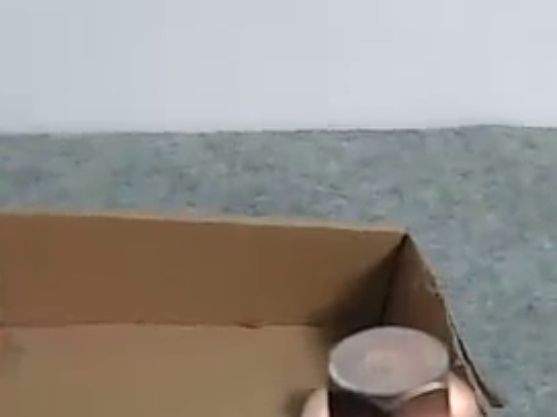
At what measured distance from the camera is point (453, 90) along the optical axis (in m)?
0.545

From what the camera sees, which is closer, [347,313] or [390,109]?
[347,313]

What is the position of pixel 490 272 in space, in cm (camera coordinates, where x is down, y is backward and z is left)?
(3.1, -44.8, -10.4)

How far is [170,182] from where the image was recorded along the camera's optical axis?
0.482m

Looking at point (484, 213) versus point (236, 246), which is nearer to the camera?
point (236, 246)

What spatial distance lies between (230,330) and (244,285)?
0.022 metres

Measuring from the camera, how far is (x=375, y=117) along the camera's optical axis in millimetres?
541

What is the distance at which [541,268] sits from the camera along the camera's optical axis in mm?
459

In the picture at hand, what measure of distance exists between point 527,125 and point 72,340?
331 mm

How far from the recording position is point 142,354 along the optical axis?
362mm

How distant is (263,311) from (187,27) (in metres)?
0.173

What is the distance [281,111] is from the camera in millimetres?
524

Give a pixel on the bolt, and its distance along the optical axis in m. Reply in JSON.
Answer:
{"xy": [390, 393], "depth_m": 0.106}

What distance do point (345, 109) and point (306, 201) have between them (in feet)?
0.247

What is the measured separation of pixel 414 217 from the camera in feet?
1.594

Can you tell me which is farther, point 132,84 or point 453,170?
point 453,170

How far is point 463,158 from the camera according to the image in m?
0.553

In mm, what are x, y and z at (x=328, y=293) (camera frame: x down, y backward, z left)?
(35, -378, -20)
